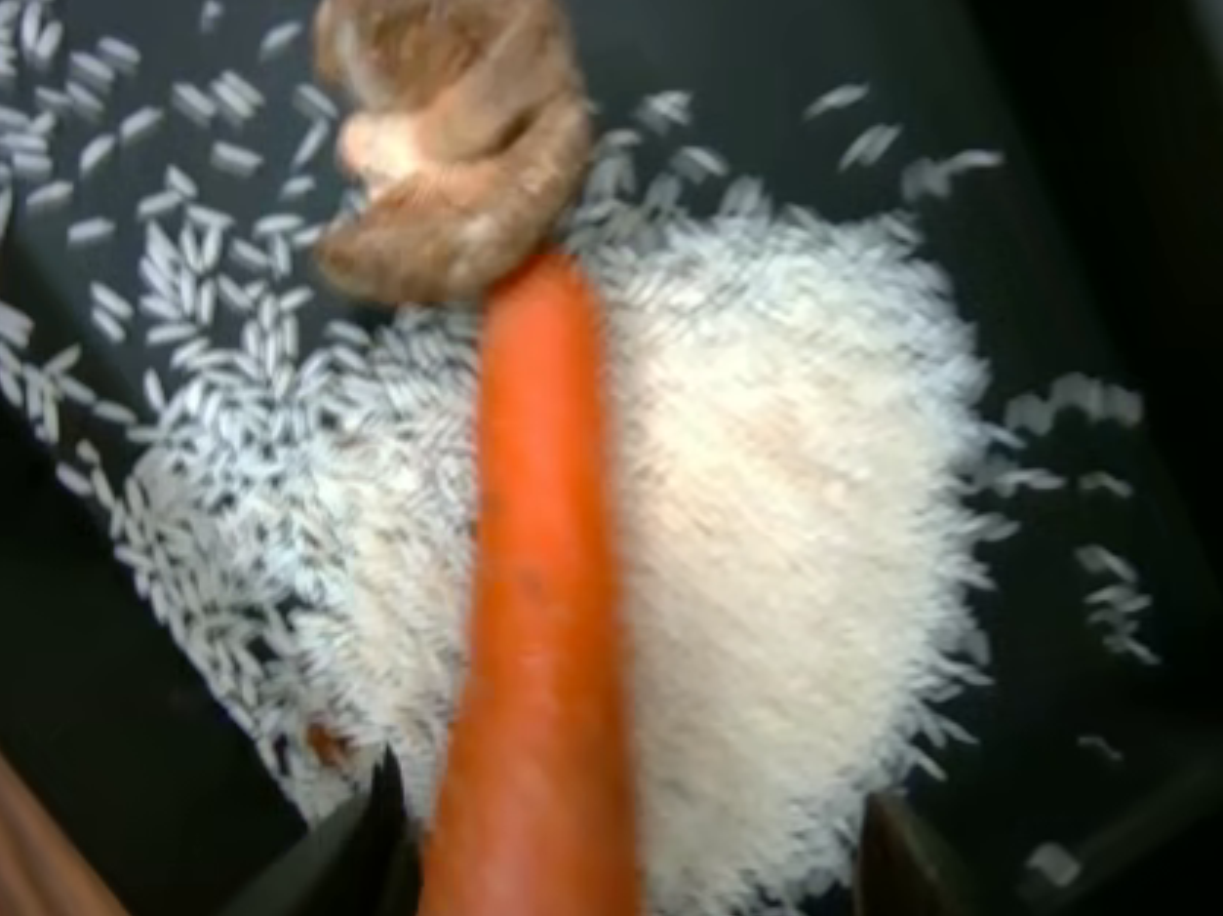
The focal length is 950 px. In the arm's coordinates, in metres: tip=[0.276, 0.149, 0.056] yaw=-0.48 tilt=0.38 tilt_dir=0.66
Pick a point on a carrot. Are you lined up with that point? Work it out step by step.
Carrot: at (533, 648)
Where the gripper would land: (564, 657)
Error right in the picture: about -0.008 m
Error up in the picture: about 0.011 m
Picture right, in the arm's axes = (cos(yaw), sin(yaw)) = (cos(-0.48), sin(-0.48)) = (0.887, -0.462)
Picture up, in the arm's axes = (-sin(yaw), cos(yaw)) = (0.462, 0.887)
Move = error right * picture right + error up * picture up = -0.008 * (0.887, -0.462) + 0.011 * (0.462, 0.887) = (-0.002, 0.013) m
Target = tip + move = (0.276, 0.149) + (-0.002, 0.013) = (0.274, 0.162) m
Length of the move = sqrt((-0.002)^2 + 0.013^2) = 0.013 m
Lined up (within 0.02 m)? 0.013 < 0.02, so yes
